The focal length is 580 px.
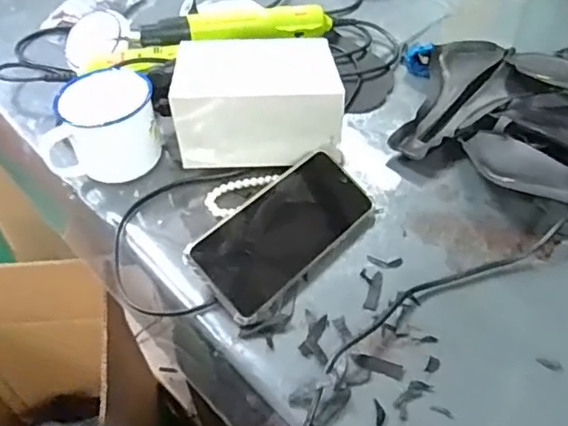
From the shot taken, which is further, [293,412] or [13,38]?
[13,38]

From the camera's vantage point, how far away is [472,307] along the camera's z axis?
469 mm

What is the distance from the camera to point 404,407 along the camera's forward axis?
0.419m

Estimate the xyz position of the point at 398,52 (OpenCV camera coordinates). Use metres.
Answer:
(0.144, -0.202, 0.707)

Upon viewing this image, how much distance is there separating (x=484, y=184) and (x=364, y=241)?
0.137 metres

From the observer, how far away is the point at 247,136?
0.560m

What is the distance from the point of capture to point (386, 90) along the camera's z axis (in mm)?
660

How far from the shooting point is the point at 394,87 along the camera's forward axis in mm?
664

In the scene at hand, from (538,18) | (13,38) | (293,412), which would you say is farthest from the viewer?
(538,18)

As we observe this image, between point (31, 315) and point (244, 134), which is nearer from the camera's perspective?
point (244, 134)

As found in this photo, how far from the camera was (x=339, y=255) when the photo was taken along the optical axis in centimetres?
51.2

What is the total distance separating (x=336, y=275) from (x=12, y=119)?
16.44 inches

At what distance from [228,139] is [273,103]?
0.061m

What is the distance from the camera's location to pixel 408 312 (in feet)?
1.529

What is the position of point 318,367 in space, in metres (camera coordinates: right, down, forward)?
(0.026, 0.115, 0.443)

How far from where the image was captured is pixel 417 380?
0.430 meters

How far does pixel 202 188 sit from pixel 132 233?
76 mm

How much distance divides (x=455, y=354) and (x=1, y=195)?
102.7 cm

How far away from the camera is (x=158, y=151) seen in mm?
579

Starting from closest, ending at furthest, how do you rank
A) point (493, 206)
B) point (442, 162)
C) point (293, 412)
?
point (293, 412) < point (493, 206) < point (442, 162)

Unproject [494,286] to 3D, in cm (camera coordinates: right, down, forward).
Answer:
(17.6, 6.1, 48.0)

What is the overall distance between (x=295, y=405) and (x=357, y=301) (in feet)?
0.323

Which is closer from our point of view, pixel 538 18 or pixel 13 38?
pixel 13 38
